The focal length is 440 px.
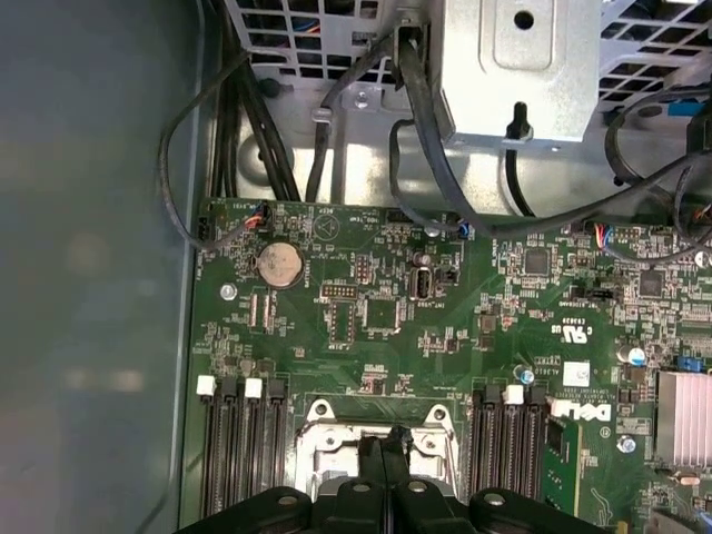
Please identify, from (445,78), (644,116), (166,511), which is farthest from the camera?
(644,116)

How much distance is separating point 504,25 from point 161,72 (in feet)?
0.403

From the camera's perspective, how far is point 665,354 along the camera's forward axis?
216 mm

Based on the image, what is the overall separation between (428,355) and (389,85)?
13.5 cm

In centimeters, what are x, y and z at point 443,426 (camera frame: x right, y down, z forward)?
(4.2, 7.3, 20.8)

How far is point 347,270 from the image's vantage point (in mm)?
211

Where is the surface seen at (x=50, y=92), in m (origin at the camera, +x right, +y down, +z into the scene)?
(-0.073, -0.043, 0.104)

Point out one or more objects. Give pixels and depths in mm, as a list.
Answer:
- motherboard (378,323): 211 mm

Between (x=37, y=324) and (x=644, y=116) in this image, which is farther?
(x=644, y=116)

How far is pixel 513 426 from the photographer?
0.208 metres

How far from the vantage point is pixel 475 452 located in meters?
0.208

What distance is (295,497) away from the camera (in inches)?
4.10

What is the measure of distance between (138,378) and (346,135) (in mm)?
148

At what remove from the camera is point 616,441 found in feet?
0.702

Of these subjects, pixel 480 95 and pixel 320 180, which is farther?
pixel 320 180

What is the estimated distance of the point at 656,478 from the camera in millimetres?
214

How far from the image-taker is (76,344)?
0.121m

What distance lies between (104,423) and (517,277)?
0.181m
